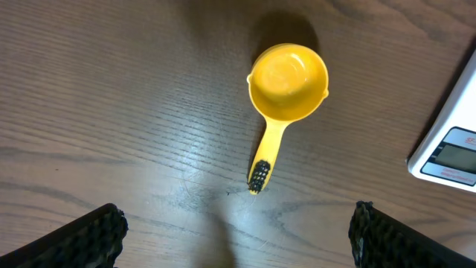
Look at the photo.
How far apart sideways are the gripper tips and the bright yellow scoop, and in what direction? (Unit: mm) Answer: 44 mm to the right
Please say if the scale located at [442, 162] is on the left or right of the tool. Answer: Right
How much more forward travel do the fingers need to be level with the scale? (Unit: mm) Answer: Approx. 135 mm
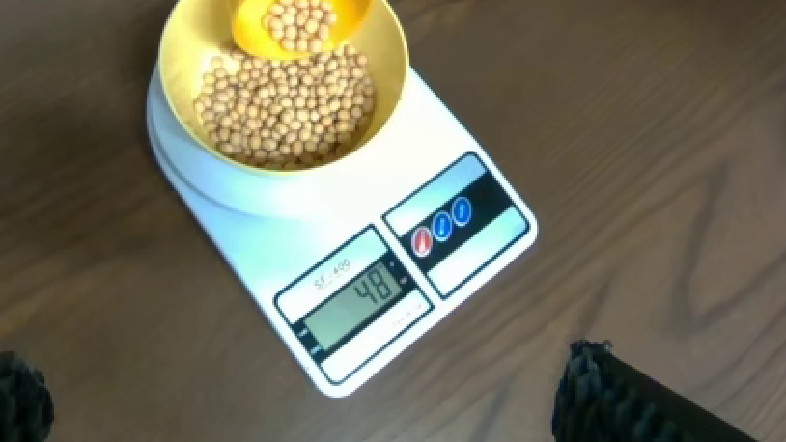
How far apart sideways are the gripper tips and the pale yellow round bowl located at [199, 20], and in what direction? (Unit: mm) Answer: 55 mm to the left
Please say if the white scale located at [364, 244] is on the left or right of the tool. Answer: Right
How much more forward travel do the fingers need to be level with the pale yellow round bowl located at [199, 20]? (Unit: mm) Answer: Approx. 250 mm
